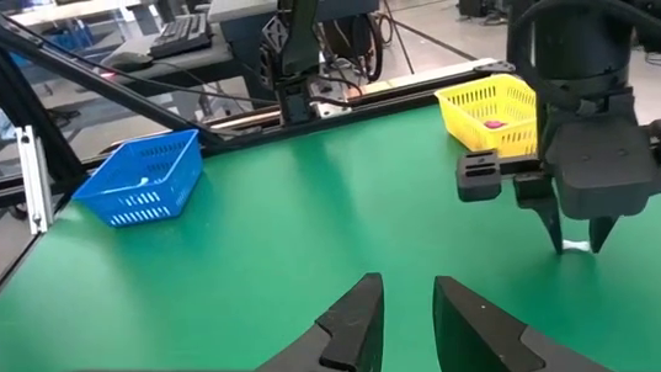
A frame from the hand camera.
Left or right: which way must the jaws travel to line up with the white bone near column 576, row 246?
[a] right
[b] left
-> a
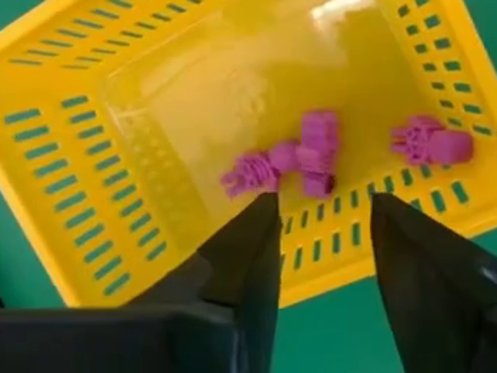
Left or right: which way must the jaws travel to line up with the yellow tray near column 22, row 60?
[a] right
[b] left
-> b
